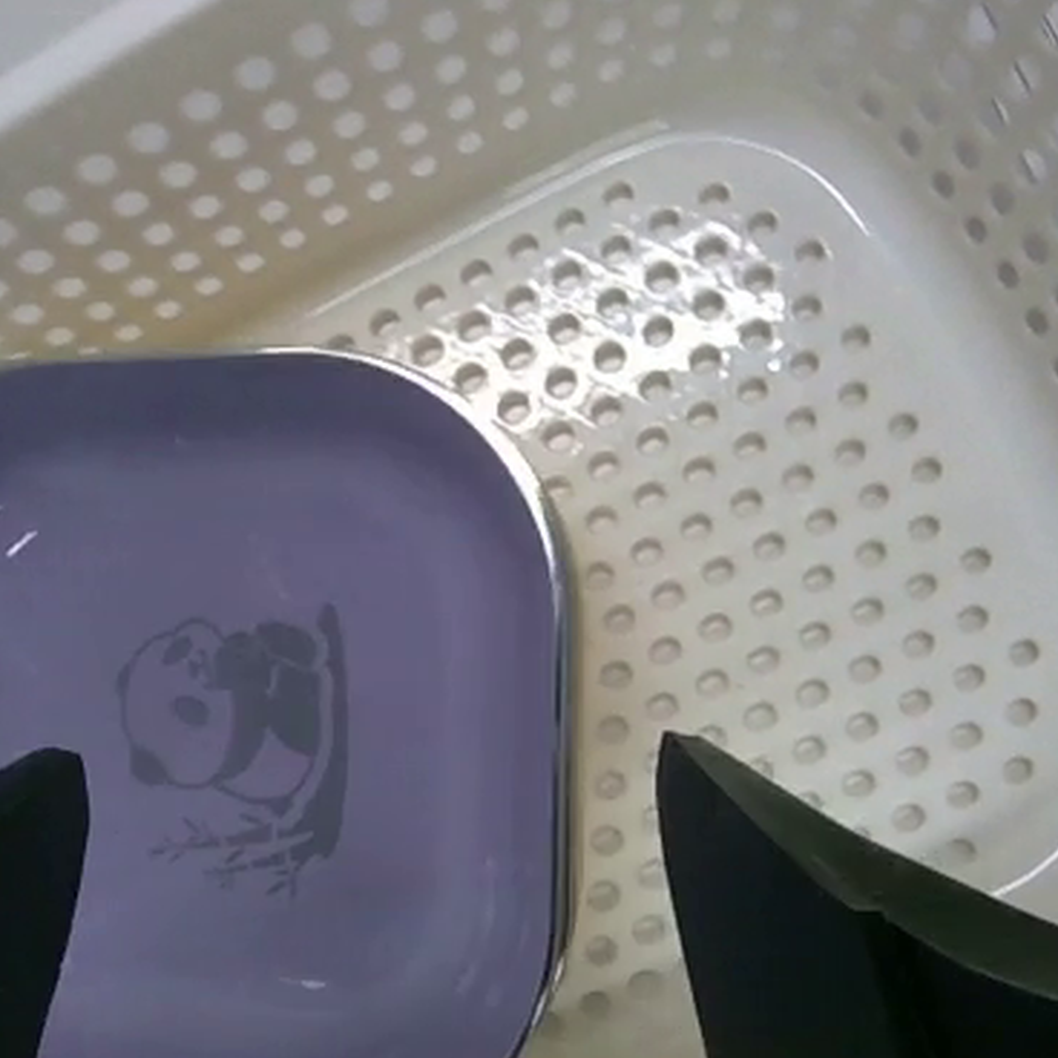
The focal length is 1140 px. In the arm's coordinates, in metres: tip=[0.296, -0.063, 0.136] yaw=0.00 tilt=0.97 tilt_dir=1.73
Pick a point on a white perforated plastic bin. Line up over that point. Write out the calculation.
White perforated plastic bin: at (875, 265)
Where the gripper would land: (460, 750)
Error right in the picture ≈ 0.082 m
Error up in the picture ≈ 0.100 m
Picture right, in the arm's axes = (cos(yaw), sin(yaw)) = (cos(0.00), sin(0.00)) = (1.000, 0.000)
Picture up, in the arm's axes = (-sin(yaw), cos(yaw)) = (0.000, 1.000)
Move = error right · picture right + error up · picture up = 0.082 · (1.000, 0.000) + 0.100 · (0.000, 1.000) = (0.082, 0.100) m
Goal = tip + move = (0.296, -0.063) + (0.082, 0.100) = (0.378, 0.037) m
Distance to move = √(0.082² + 0.100²) = 0.129 m
Lined up before moving (within 0.02 m)? 0.129 ≥ 0.02, so no
